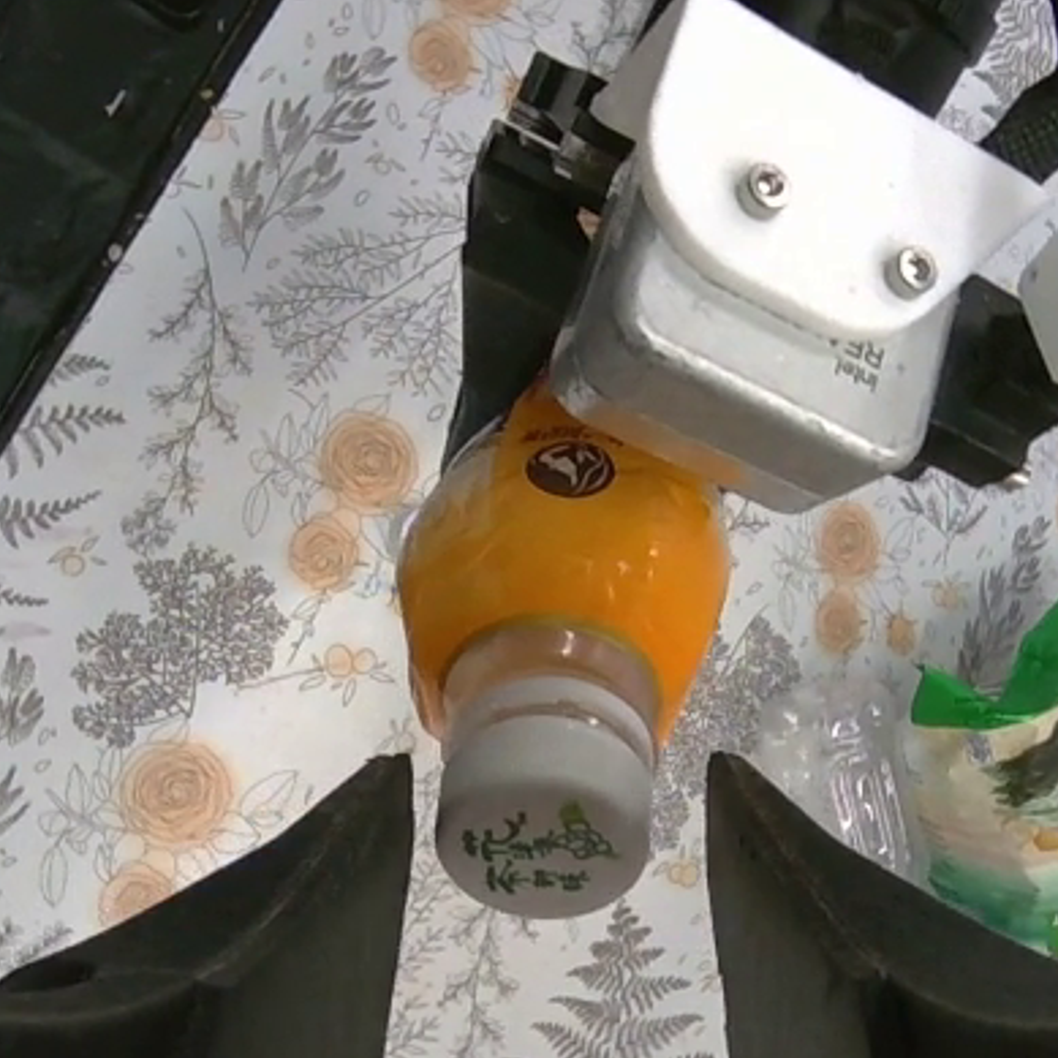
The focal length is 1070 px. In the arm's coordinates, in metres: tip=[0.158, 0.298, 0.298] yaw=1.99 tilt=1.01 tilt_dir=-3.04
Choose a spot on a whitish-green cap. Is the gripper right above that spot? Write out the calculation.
Whitish-green cap: at (545, 817)
Where the gripper would land: (556, 780)
Offset right in the image: about -0.005 m
Offset up in the image: about -0.004 m
Image right, in the arm's axes = (cos(yaw), sin(yaw)) = (cos(1.99), sin(1.99)) = (-0.407, 0.913)
Image up, in the arm's axes = (-sin(yaw), cos(yaw)) = (-0.913, -0.407)
Move = offset right * image right + offset up * image up = -0.005 * (-0.407, 0.913) + (-0.004) * (-0.913, -0.407) = (0.006, -0.003) m
Target = tip + move = (0.158, 0.298) + (0.006, -0.003) = (0.164, 0.295) m
Distance to move = sqrt(0.006^2 + (-0.003)^2) = 0.007 m
Lined up (within 0.02 m)? 0.007 < 0.02, so yes
